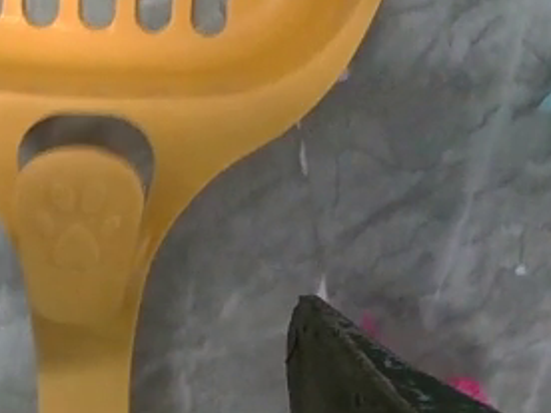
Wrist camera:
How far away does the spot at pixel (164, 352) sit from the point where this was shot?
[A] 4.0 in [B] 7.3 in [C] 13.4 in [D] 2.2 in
[B]

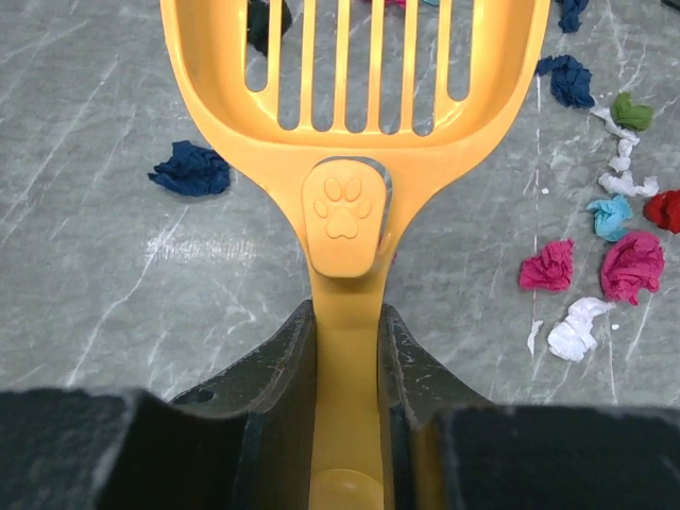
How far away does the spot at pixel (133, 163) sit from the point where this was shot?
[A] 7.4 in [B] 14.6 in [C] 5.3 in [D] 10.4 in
[B]

